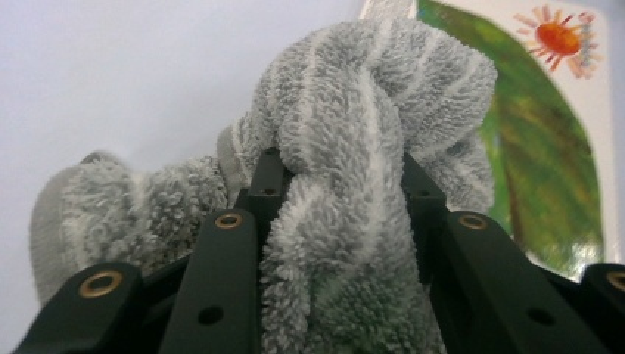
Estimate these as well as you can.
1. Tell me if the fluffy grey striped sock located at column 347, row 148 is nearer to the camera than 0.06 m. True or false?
False.
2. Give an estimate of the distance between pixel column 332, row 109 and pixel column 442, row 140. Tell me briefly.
Looks like 0.045 m.
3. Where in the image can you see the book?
column 550, row 126
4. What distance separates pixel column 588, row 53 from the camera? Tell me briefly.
0.162 m, roughly.
